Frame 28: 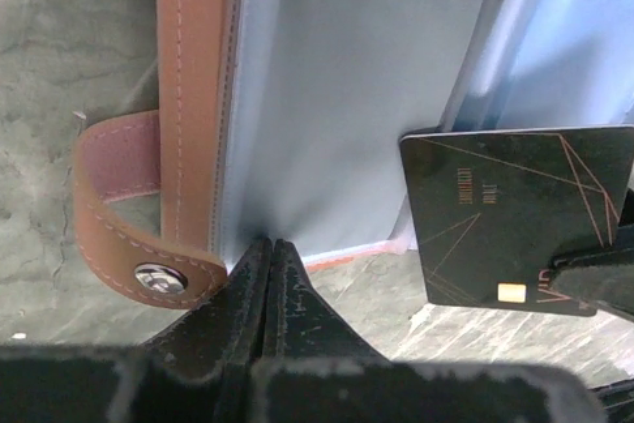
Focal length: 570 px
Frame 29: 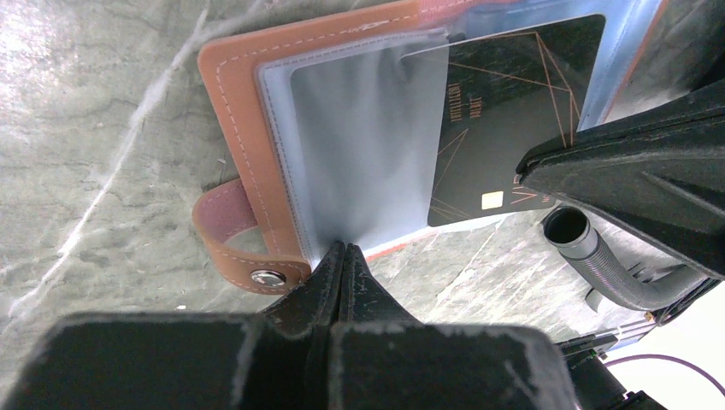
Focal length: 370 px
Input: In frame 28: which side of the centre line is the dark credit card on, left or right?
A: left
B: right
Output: B
